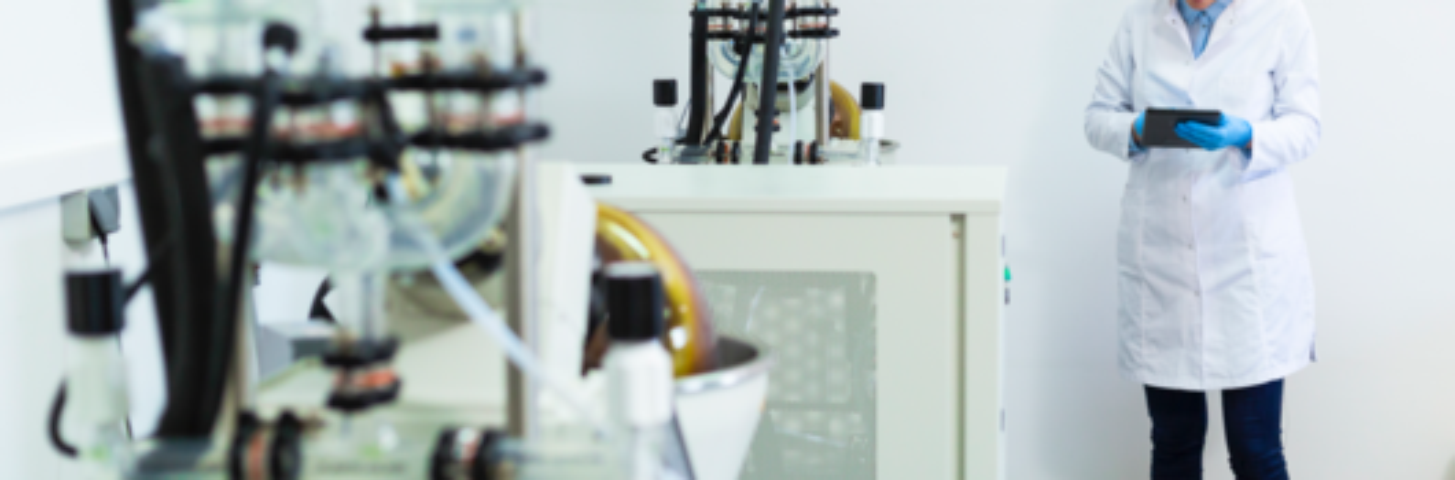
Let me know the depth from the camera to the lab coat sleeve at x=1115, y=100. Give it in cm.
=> 492.3 cm
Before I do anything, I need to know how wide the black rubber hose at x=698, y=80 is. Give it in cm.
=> 2.8 cm
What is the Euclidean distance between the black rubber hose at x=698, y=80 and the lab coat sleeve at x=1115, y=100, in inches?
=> 59.1 in
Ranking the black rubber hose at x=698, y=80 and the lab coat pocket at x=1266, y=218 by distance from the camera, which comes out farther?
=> the lab coat pocket
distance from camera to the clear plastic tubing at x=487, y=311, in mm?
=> 2039 mm
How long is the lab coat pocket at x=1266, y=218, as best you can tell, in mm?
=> 204 mm
